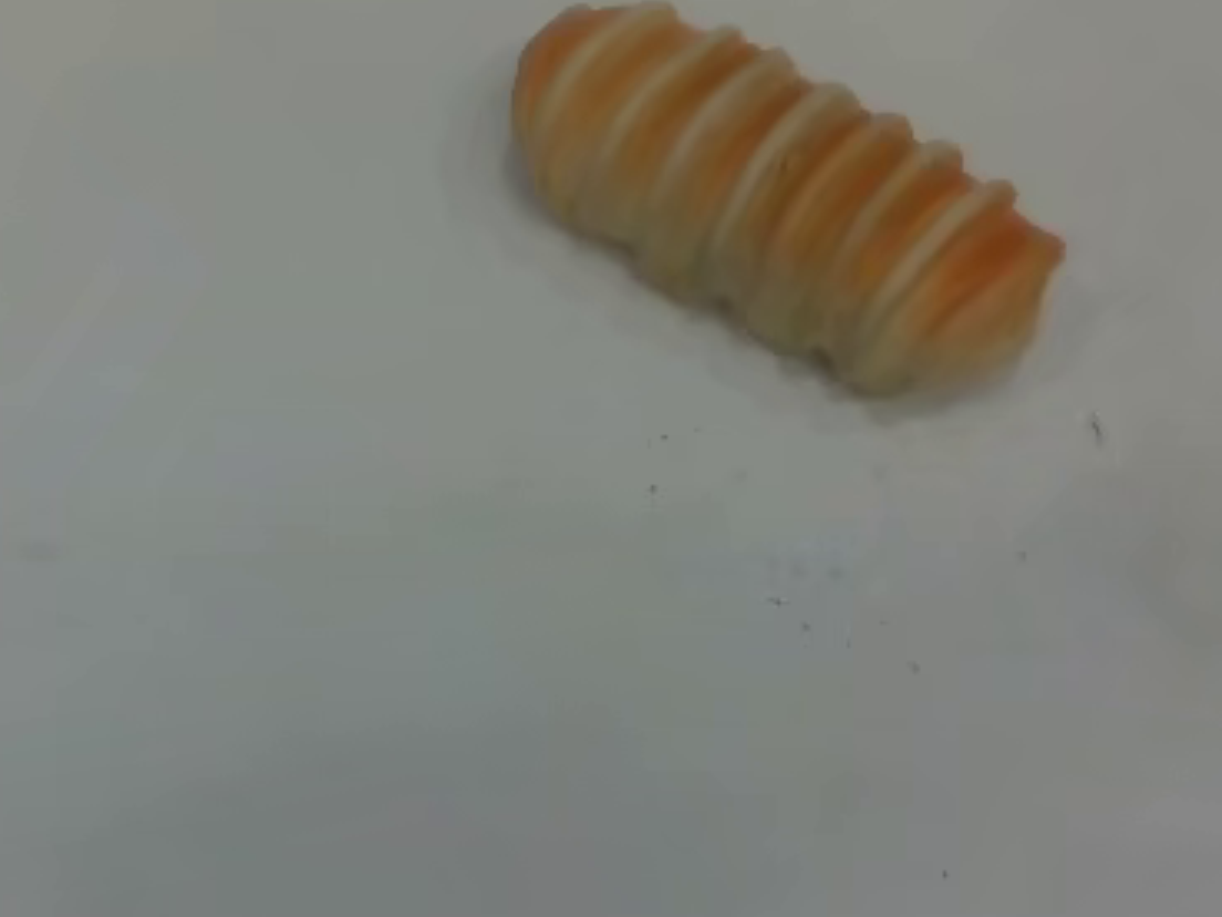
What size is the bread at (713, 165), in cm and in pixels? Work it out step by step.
Real size ≈ 14.4 cm
Edge pixels: (523, 60), (1028, 340)
Apparent size = √((1028 - 523)² + (340 - 60)²) = 577 px
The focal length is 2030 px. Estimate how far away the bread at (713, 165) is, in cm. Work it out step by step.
Depth = focal length · real size / apparent size = 2030 · 14.4 / 577 = 50.7 cm
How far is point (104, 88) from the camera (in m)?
0.56
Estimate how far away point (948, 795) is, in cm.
45.3
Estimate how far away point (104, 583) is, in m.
0.49
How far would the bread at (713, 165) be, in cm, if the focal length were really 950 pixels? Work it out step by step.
Depth = focal length · real size / apparent size = 950 · 14.4 / 577 = 23.7 cm
